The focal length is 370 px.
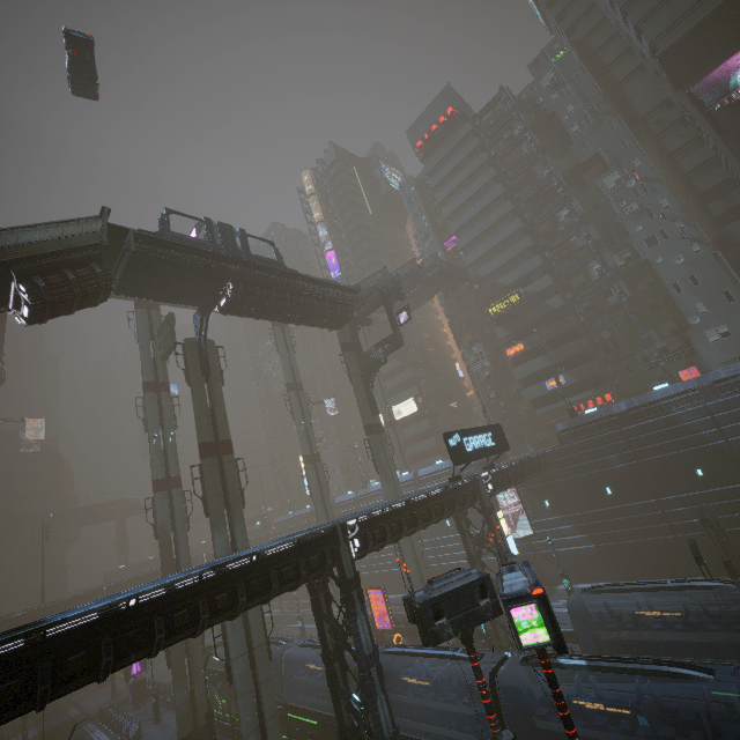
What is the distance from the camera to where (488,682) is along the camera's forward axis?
15109 millimetres

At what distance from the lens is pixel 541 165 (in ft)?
163

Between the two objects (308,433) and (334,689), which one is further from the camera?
(308,433)

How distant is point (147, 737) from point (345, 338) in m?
38.0

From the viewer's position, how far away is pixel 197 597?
12.5 metres

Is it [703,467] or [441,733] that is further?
[703,467]

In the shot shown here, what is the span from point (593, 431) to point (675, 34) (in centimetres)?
4056

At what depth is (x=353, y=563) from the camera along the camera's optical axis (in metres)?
17.4

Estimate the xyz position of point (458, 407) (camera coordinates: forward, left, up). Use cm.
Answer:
(6838, -1635, -694)

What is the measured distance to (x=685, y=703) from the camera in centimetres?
1245

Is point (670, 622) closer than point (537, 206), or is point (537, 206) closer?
point (670, 622)

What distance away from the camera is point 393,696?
60.0 ft

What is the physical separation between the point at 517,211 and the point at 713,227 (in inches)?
833

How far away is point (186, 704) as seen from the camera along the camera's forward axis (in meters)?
26.6

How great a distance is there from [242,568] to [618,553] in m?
33.4

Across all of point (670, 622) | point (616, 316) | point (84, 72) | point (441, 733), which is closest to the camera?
point (441, 733)

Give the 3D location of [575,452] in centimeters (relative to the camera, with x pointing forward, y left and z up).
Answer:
(3475, -1928, -776)

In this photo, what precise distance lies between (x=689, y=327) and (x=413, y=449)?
39.6 m

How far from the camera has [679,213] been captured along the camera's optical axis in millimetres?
39656

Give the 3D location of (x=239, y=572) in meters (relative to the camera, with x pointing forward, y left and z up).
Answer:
(13.39, 4.71, -7.34)

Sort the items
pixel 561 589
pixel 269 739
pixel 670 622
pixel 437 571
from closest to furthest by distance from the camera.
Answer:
1. pixel 670 622
2. pixel 269 739
3. pixel 561 589
4. pixel 437 571

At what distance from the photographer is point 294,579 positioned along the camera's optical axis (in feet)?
50.4

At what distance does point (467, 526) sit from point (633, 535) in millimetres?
15154
